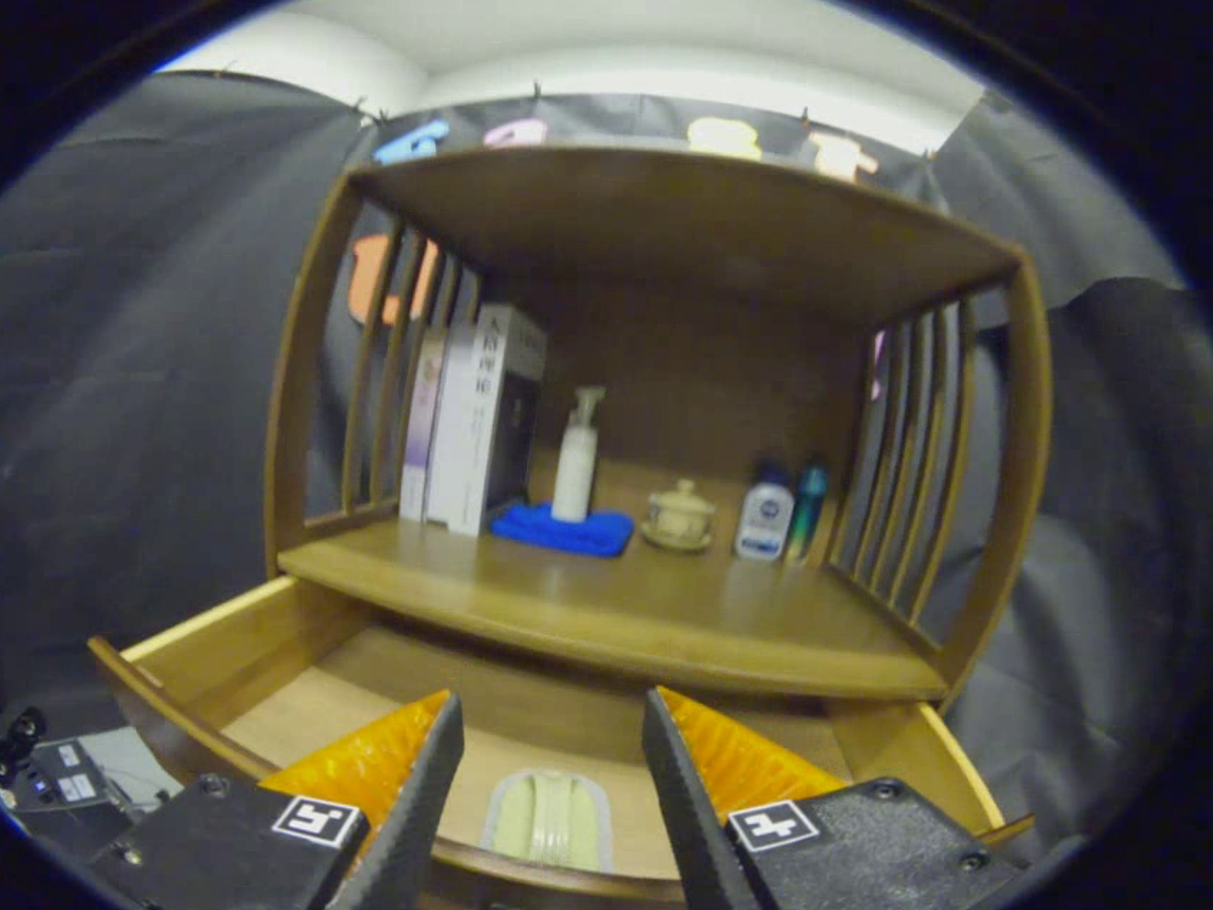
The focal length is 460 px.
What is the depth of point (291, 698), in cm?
28.6
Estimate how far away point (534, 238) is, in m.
0.418
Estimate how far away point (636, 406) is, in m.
0.579
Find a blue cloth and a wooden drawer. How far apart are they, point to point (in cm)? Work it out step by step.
Blue cloth: at (595, 538), depth: about 47.2 cm
Wooden drawer: at (264, 677), depth: about 27.6 cm
Gap across the image: about 28.6 cm
Depth gap = 47.2 - 27.6 = 19.6 cm
Total distance = sqrt(gap across the image^2 + depth gap^2) = sqrt(28.6^2 + 19.6^2) = 34.7 cm
